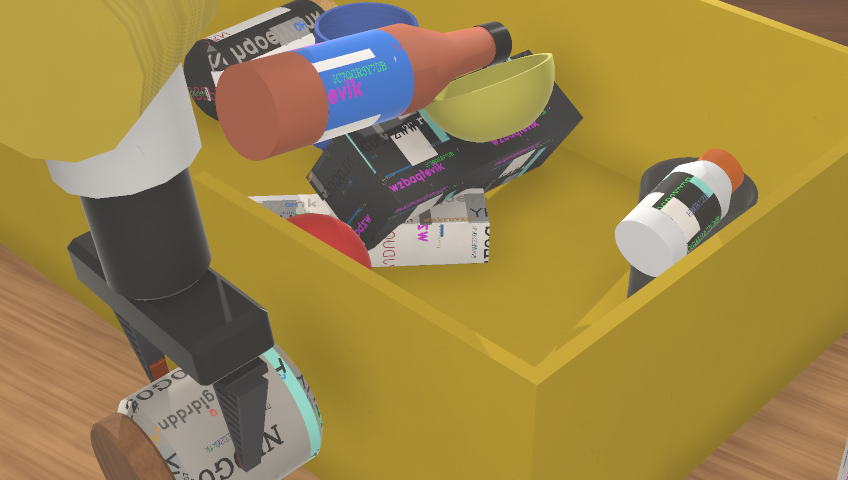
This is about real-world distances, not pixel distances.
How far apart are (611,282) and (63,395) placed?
381 mm

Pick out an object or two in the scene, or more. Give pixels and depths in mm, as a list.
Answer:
- box [426, 165]: 931 mm

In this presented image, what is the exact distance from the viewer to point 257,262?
0.75 m

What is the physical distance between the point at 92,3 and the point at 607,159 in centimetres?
63.8

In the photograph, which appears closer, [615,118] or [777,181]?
[777,181]

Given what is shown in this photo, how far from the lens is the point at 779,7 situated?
1.54 metres

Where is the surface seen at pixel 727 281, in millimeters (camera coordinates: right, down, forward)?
(164, 22, 730)

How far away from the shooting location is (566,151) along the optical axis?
43.25 inches

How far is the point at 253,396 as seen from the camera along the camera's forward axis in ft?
2.01

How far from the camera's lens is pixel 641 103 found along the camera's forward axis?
1.02 meters

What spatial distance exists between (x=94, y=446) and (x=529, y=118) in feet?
1.25

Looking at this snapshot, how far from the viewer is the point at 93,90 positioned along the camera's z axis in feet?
1.70

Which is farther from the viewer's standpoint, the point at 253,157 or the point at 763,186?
the point at 763,186

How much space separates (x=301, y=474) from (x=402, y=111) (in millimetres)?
245

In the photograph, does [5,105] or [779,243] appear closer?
[5,105]

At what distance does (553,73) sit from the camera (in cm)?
92.1

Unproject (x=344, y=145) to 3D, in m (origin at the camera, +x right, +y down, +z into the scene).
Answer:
(-0.054, -0.064, 0.920)

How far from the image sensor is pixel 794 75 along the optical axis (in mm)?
918
